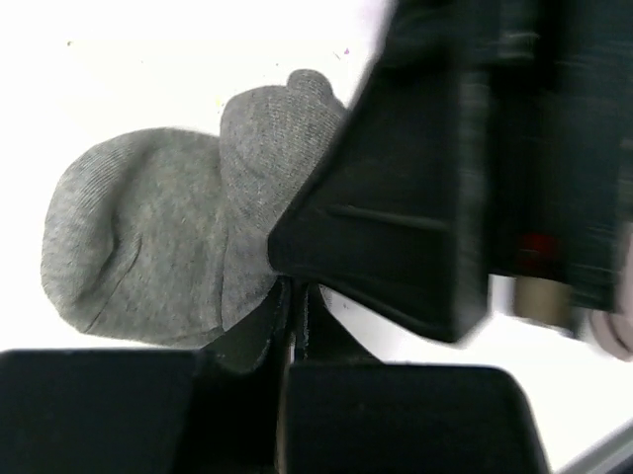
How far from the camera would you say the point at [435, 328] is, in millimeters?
81 millimeters
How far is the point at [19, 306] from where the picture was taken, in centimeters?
13.8 centimeters
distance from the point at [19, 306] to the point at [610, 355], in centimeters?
37.6 centimeters
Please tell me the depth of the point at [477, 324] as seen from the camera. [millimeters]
83 millimeters
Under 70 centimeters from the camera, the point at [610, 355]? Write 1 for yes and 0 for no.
1
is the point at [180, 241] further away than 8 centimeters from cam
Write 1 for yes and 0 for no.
1
